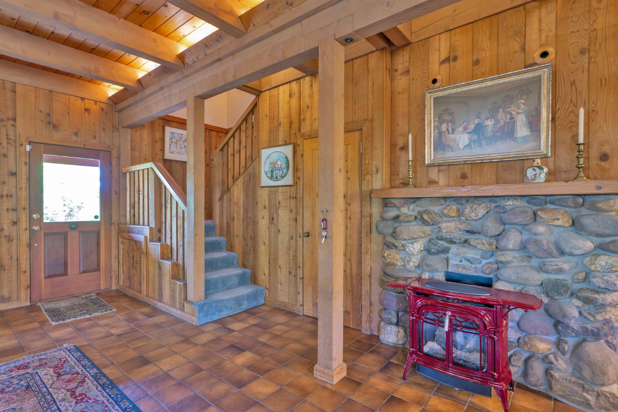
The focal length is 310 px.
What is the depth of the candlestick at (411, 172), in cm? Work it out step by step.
Edges: (410, 160), (410, 187)
Actual size ≈ 24.3 cm
Apparent size = 187 - 160 = 27 px
Depth = focal length * actual size / apparent size = 310 * 24.3 / 27 = 279.0 cm
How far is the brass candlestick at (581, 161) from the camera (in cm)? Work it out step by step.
Edges: (578, 143), (582, 180)
Actual size ≈ 24.4 cm
Apparent size = sqrt((582 - 578)^2 + (180 - 143)^2) = 37 px
Depth = focal length * actual size / apparent size = 310 * 24.4 / 37 = 204.4 cm
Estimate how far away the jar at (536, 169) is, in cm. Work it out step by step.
Edges: (536, 158), (536, 182)
Actual size ≈ 17.1 cm
Apparent size = 182 - 158 = 24 px
Depth = focal length * actual size / apparent size = 310 * 17.1 / 24 = 220.9 cm
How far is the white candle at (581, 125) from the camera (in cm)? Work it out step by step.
Edges: (581, 107), (580, 143)
Actual size ≈ 23.5 cm
Apparent size = sqrt((581 - 580)^2 + (143 - 107)^2) = 36 px
Depth = focal length * actual size / apparent size = 310 * 23.5 / 36 = 202.4 cm
